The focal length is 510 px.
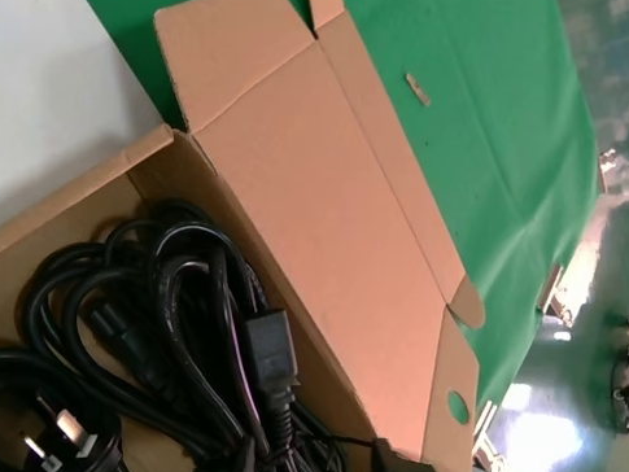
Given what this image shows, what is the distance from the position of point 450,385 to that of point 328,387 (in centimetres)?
14.2

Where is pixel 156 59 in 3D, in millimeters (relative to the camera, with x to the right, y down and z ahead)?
(-80, -89, 256)

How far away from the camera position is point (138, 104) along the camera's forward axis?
246 millimetres

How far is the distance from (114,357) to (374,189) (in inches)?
8.12

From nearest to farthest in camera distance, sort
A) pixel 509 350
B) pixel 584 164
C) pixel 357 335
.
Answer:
pixel 357 335 < pixel 509 350 < pixel 584 164

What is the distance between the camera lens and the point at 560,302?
59.6 cm

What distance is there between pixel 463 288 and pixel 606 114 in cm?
338.6

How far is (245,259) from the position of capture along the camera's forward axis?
0.760 feet

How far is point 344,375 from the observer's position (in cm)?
25.4

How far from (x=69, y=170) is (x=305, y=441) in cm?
17.4

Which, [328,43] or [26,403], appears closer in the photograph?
[26,403]

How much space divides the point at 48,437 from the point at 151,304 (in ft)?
0.200

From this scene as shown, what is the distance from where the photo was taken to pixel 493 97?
1.710 feet

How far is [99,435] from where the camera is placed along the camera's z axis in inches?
6.95

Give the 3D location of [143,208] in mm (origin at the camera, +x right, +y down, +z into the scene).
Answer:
(-82, -13, 239)

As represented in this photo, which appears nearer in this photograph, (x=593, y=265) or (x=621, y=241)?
(x=593, y=265)

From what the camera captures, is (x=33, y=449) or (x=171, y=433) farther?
(x=171, y=433)

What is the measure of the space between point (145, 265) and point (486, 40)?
446 millimetres

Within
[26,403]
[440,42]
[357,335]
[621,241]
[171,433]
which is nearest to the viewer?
[26,403]

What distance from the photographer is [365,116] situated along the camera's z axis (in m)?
0.370

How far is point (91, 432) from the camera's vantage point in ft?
0.582

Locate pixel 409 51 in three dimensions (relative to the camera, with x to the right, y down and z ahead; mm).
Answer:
(76, -150, 425)

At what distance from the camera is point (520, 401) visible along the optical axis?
89.44 inches
